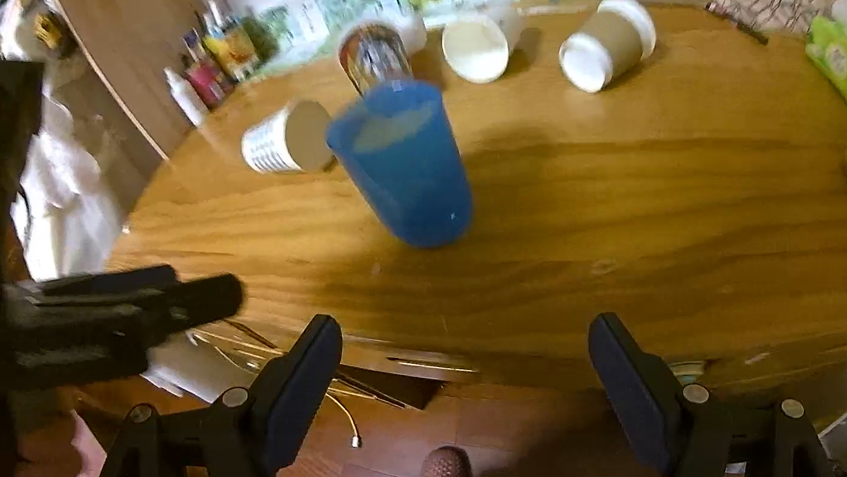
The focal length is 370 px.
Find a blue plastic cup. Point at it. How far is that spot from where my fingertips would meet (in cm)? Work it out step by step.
Where the fingertips would meet: at (470, 320), depth ≈ 12.9 cm
Blue plastic cup: at (395, 144), depth ≈ 18.2 cm
Ahead = object depth - fingertip depth = 18.2 - 12.9 = 5.3 cm
Right of the fingertips ≈ -3.7 cm
Down from the fingertips ≈ -7.3 cm
Total distance = √(ahead² + right² + down²) = √(5.3² + (-3.7)² + (-7.3)²) = 9.8 cm
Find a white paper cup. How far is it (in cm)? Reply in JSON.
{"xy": [291, 138], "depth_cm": 30.7}
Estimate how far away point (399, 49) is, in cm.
35.6
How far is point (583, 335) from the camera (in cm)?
19.5
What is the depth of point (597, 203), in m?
0.25
